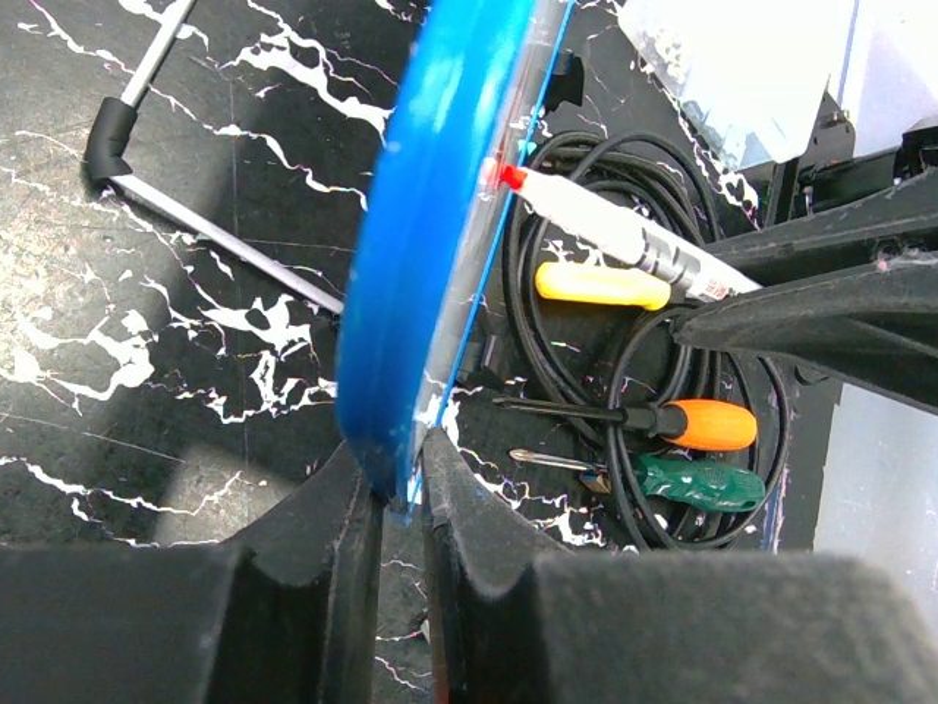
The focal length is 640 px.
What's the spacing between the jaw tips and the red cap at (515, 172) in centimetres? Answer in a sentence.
Measured at the fingertips, my distance to the red cap at (515, 172) is 6.5 centimetres.
